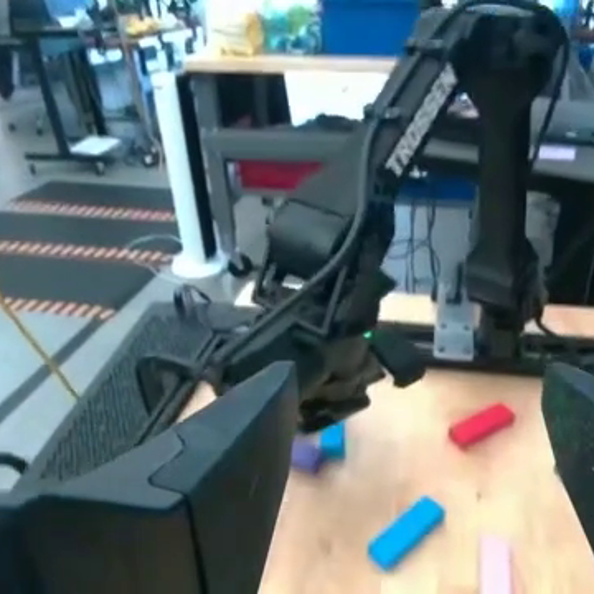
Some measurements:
(1) Suppose the small blue brick at pixel x=410, y=528 moved straight down the image without any sideways drift. Would it end up in the left half of the frame?
A: no
B: yes
Solution: A
(2) Swiping the pink bar away from the gripper: right or left, from the camera's view?
A: left
B: right
Solution: B
